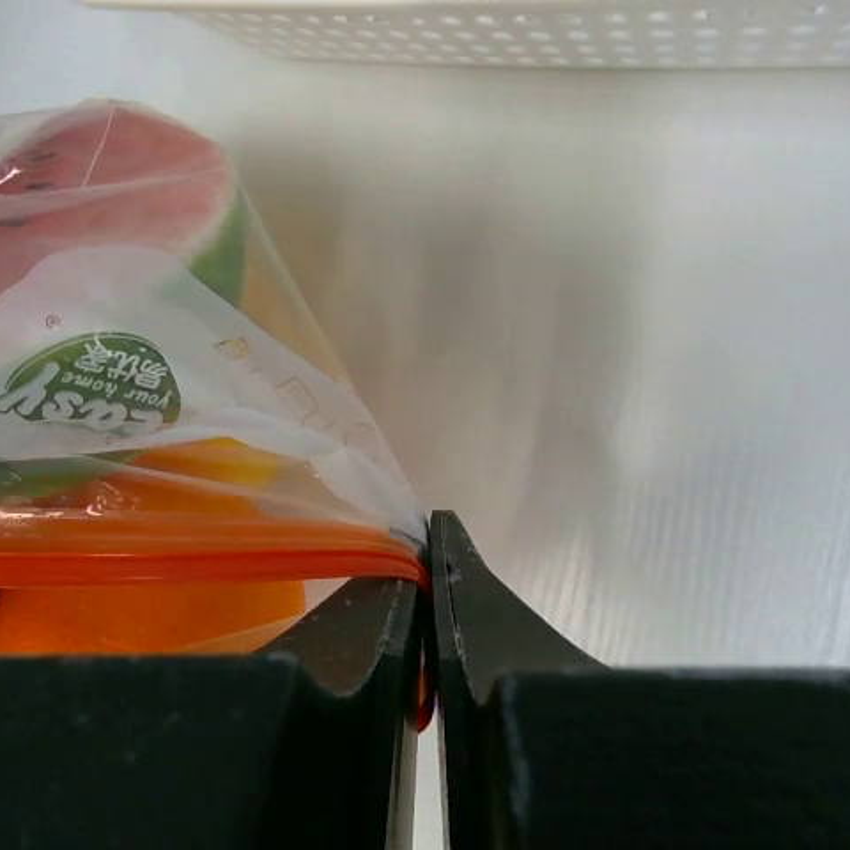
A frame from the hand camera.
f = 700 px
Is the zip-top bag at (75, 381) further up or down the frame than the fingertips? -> The zip-top bag at (75, 381) is further up in the frame.
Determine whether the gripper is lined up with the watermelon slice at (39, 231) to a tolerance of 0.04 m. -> No.
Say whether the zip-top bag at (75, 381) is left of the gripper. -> Yes.
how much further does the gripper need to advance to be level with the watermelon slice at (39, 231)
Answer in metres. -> Around 0.065 m to go.
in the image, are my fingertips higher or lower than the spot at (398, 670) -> In the image, the fingertips appear higher than the spot at (398, 670).
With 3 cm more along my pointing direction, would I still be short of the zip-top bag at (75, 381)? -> No.
